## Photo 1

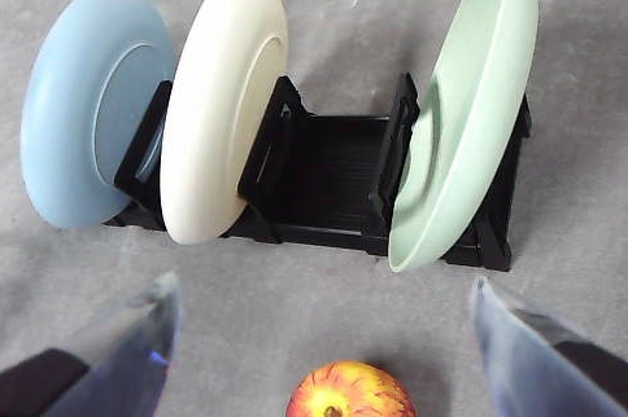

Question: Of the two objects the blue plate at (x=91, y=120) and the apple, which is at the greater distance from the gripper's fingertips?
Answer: The blue plate

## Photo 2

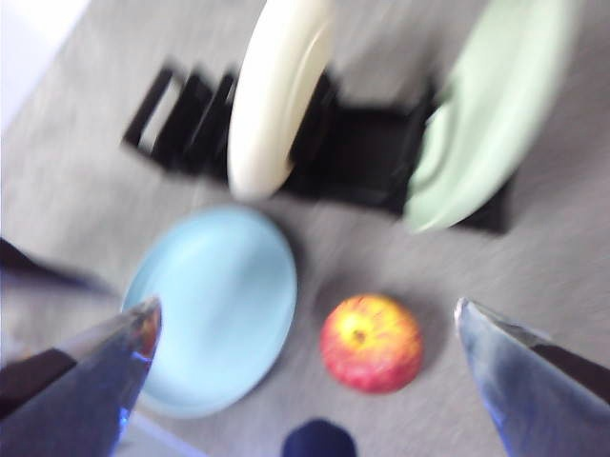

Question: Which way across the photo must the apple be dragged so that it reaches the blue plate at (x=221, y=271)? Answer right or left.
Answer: Left

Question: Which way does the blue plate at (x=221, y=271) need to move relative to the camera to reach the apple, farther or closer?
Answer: Closer

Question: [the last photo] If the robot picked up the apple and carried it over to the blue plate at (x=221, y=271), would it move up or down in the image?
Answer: Up

